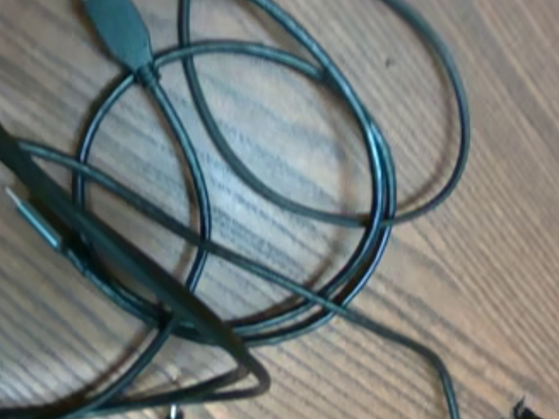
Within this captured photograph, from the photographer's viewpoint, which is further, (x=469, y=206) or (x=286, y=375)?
(x=469, y=206)

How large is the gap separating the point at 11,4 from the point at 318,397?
209mm

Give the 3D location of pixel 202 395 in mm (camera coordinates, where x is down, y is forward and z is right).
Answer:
(82, 237, -34)

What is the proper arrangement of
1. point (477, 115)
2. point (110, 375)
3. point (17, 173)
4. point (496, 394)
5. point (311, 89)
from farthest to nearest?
point (496, 394) → point (477, 115) → point (311, 89) → point (110, 375) → point (17, 173)

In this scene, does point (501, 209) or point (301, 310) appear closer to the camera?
point (301, 310)

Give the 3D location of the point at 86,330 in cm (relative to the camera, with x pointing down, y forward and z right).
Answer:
(4.9, 21.7, -7.8)

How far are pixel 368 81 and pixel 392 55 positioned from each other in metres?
0.016

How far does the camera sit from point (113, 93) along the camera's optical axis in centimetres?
20.8

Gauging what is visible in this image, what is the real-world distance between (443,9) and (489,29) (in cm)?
2.7

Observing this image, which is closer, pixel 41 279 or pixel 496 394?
pixel 41 279

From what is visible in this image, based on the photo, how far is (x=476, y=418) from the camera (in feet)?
0.974

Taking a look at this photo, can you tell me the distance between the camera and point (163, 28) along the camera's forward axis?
0.713ft

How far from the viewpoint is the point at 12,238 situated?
20.4cm

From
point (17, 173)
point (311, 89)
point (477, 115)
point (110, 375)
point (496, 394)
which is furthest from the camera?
point (496, 394)

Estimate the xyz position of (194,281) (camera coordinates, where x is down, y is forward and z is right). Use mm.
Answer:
(30, 228, -36)

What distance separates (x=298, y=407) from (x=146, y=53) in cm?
16.9

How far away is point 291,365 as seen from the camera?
0.831 ft

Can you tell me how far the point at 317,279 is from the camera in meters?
0.253

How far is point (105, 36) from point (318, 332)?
0.155m

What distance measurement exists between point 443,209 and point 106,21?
0.173 metres

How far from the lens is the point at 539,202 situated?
296 mm

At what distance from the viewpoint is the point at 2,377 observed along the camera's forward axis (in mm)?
207

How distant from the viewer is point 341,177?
0.252m
